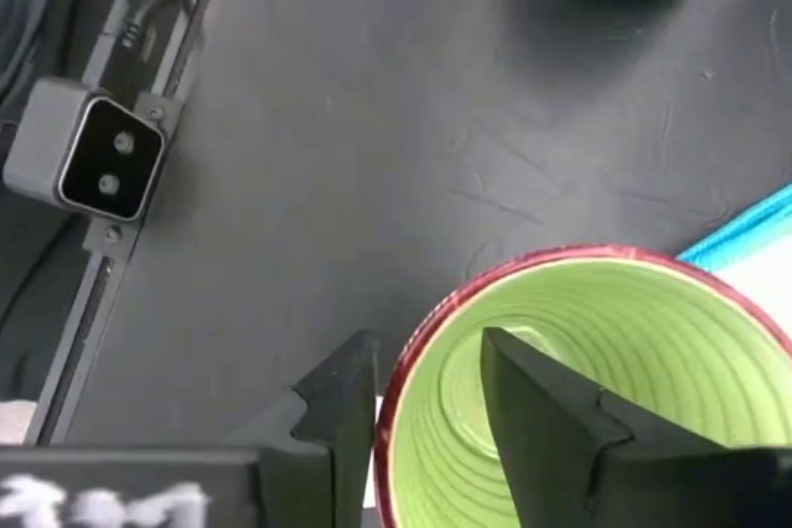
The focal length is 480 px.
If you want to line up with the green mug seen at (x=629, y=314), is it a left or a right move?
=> Right.
